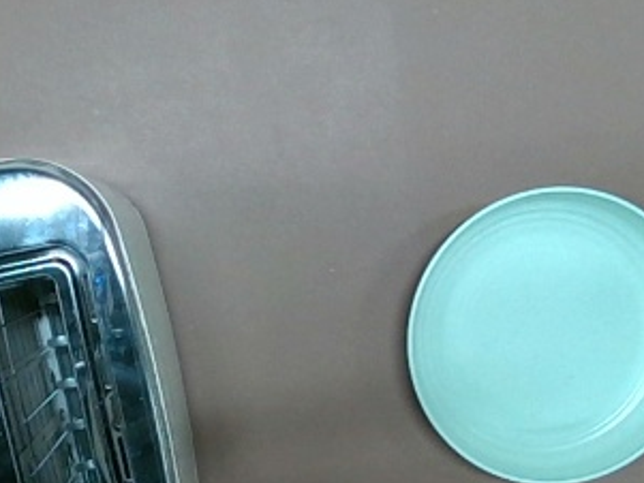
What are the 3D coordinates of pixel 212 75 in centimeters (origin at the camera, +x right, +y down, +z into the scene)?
(-7.3, -10.9, 55.1)

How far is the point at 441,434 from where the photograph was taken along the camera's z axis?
0.553 meters

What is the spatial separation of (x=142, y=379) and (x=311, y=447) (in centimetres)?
22.2

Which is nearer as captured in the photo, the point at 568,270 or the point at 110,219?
the point at 110,219

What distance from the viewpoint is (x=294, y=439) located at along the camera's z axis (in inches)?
22.18

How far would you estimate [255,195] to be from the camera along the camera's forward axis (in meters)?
0.556

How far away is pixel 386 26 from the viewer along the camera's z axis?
565mm

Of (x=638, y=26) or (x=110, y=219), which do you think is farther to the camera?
(x=638, y=26)

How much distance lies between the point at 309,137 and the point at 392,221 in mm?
79

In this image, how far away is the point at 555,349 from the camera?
580 mm

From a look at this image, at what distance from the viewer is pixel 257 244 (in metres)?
0.557

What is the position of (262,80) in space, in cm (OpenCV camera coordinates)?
(-4.1, -10.6, 55.5)

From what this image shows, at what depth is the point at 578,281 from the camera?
58.0 cm

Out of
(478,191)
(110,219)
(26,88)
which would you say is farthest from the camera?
(478,191)

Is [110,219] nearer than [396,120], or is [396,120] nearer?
[110,219]

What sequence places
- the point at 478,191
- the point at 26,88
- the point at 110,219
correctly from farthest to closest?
1. the point at 478,191
2. the point at 26,88
3. the point at 110,219

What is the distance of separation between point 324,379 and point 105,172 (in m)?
0.203

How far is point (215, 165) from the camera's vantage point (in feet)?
1.813

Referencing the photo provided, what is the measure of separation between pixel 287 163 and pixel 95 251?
21.7cm

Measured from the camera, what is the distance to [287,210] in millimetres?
560

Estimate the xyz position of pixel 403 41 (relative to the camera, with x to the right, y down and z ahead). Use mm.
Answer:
(52, -131, 567)

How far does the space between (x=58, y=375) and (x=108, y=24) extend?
260mm

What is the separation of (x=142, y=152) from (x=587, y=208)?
296mm
